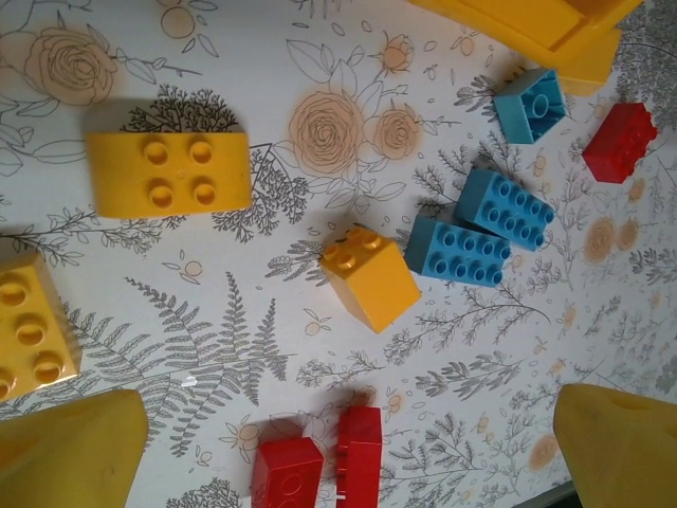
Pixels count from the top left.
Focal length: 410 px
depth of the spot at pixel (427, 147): 23 centimetres
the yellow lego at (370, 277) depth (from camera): 20 centimetres
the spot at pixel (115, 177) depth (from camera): 15 centimetres
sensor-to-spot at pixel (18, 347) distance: 15 centimetres
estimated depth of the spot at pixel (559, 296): 33 centimetres
